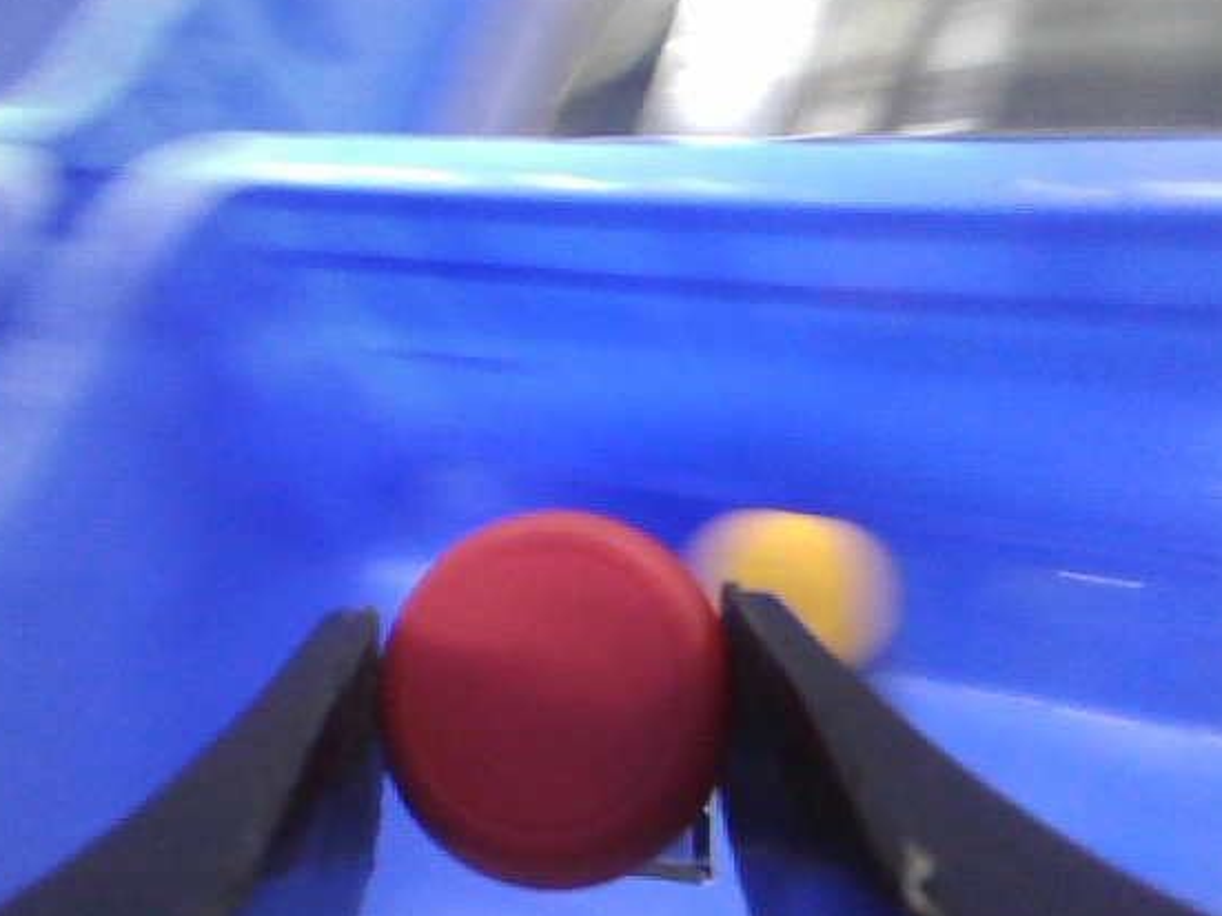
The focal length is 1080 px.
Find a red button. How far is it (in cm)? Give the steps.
Pixel: (553, 664)
Endpoints: (555, 513), (555, 886)
Size in the image = 886 - 513 = 373 px
Actual size ~ 3.3 cm
Distance from the camera = focal length * actual size / size in the image = 1080 * 3.3 / 373 = 9.6 cm
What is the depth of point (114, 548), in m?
0.257
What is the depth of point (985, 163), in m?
0.172
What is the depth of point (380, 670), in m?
0.105
